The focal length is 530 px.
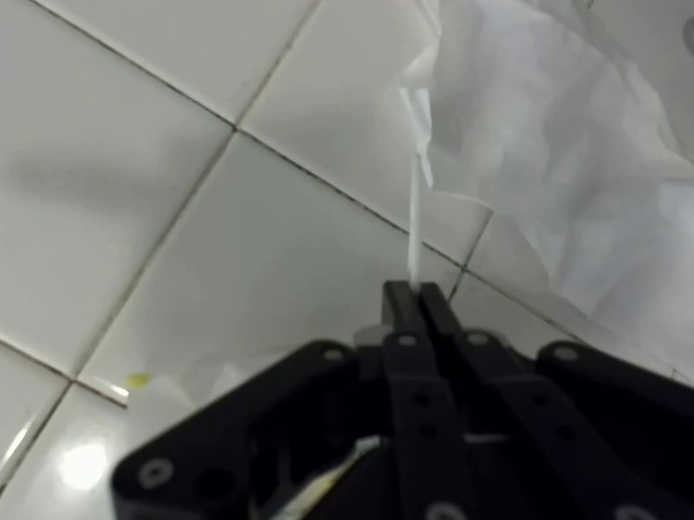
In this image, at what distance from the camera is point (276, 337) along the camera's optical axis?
19.9 centimetres

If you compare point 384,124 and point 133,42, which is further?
point 384,124

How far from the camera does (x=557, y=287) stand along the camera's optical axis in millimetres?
226

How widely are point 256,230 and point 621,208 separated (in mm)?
159

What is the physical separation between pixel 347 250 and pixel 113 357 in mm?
95

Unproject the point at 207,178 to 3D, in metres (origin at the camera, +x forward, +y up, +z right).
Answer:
(0.201, 0.032, -0.053)

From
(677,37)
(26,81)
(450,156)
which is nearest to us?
(26,81)

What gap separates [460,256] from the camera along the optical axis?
0.227 meters

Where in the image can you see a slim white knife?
(416, 223)

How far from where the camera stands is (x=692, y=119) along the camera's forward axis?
0.913 ft

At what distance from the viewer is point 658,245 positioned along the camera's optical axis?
0.248m

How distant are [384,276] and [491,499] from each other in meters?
0.137

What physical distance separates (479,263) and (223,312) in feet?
0.358

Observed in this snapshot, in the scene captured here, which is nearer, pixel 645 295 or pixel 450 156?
pixel 450 156

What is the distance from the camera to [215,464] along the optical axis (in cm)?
8.7

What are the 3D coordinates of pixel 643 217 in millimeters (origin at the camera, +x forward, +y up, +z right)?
(242, 19, 131)

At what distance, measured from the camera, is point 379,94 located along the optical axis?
0.747 feet

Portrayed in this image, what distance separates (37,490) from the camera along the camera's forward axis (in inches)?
6.65
